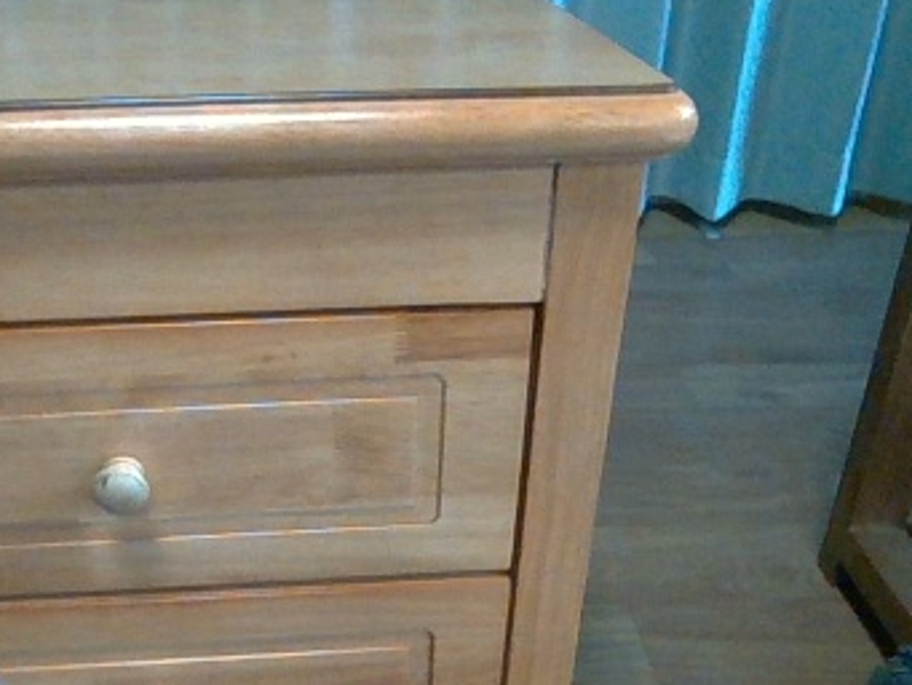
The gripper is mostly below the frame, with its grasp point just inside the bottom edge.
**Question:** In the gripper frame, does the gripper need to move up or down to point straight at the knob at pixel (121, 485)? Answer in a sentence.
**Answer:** In the gripper frame, pointing straight at the knob at pixel (121, 485) requires the gripper to move down.

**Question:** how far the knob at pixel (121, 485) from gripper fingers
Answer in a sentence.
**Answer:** The knob at pixel (121, 485) sits 0.384 m from the gripper's fingertips.

